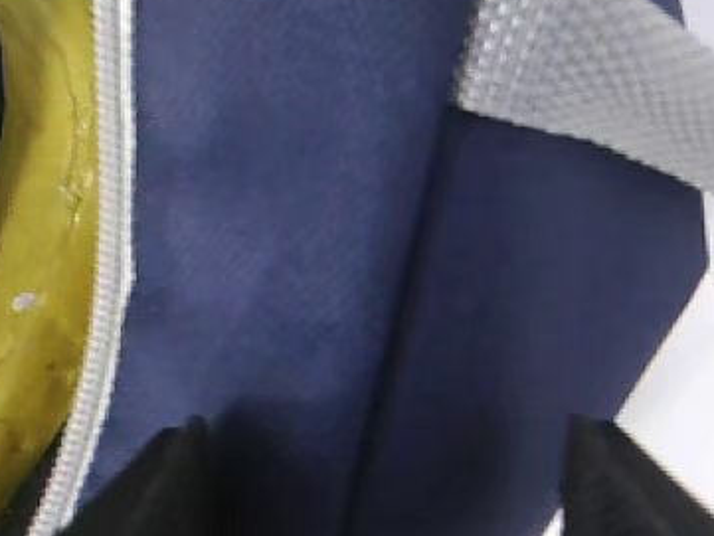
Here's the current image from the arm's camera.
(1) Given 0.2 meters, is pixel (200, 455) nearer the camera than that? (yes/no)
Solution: yes
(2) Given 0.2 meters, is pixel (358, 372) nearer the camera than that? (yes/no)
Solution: yes
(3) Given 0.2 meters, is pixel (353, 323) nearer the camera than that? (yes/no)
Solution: yes
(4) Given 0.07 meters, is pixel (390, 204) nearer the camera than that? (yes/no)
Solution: no
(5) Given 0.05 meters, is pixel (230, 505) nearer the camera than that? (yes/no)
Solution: no
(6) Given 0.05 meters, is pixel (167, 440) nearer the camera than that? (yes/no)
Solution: no
